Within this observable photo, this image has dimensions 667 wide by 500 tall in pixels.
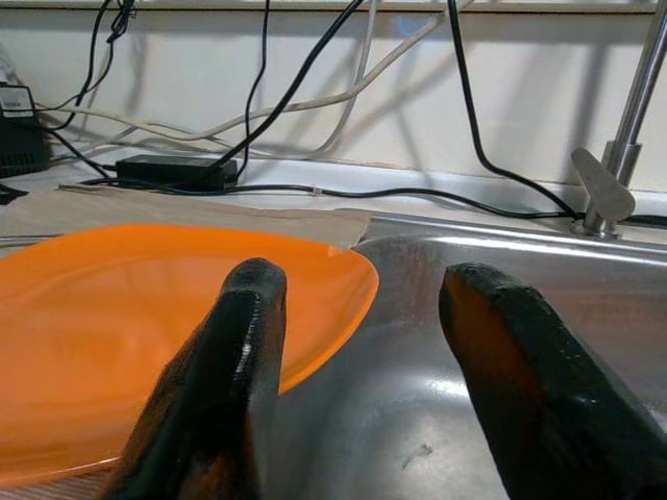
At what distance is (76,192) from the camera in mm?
427

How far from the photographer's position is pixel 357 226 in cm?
36.3

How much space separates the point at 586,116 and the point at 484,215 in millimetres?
143

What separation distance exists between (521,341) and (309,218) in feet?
1.06

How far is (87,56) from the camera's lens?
0.54 metres

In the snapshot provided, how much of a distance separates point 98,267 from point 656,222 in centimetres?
51.8

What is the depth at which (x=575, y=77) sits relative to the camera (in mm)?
421

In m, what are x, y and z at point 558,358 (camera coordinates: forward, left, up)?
(0.062, -0.034, -0.017)

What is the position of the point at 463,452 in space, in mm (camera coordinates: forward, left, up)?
(373, -117, -189)

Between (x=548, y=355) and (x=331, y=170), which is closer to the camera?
(x=548, y=355)

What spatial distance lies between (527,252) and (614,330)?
110 millimetres

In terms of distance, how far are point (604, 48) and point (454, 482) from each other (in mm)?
430

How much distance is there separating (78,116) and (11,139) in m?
0.08

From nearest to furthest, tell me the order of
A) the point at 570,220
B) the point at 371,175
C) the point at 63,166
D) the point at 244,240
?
1. the point at 244,240
2. the point at 570,220
3. the point at 371,175
4. the point at 63,166

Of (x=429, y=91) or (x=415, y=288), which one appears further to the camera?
(x=429, y=91)

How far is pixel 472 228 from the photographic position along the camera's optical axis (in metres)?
0.40

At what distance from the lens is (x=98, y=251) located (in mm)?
286

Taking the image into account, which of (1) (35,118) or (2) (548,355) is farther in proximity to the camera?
(1) (35,118)

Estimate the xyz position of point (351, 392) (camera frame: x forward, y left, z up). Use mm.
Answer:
(404, -17, -145)

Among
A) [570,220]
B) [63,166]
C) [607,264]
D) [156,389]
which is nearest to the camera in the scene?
[156,389]

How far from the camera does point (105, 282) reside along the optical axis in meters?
0.25

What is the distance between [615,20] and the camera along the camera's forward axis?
39.5 centimetres

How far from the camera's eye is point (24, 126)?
0.53 m
